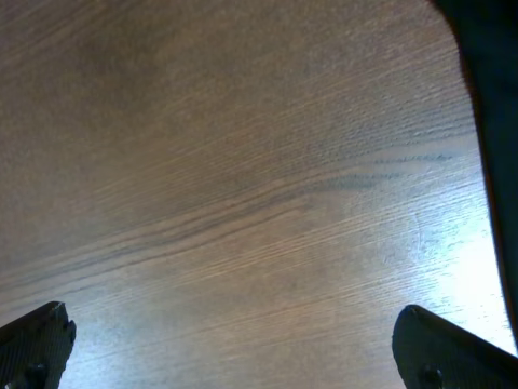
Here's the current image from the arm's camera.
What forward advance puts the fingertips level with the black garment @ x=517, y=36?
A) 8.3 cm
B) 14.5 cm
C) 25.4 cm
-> B
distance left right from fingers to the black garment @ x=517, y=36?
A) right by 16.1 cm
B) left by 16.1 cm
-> A
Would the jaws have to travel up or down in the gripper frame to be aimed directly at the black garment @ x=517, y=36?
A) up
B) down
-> A
